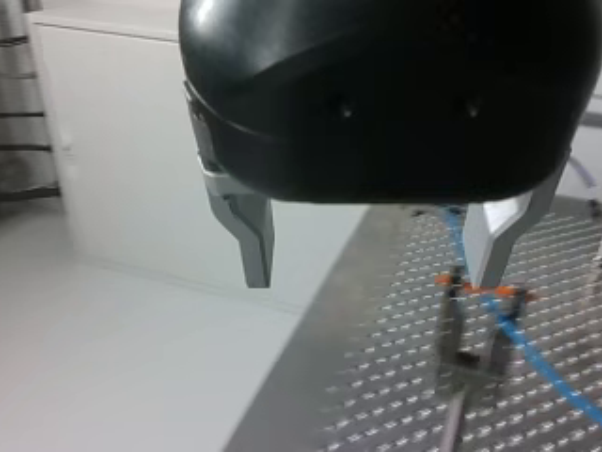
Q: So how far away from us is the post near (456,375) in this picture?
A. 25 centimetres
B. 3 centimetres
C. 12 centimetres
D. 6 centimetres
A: A
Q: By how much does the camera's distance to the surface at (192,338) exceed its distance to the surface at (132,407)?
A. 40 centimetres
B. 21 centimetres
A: B
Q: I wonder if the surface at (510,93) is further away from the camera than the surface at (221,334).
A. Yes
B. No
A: B
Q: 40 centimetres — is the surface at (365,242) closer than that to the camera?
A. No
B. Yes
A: A
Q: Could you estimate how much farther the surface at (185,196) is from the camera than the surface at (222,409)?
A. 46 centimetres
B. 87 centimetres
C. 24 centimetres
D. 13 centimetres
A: C
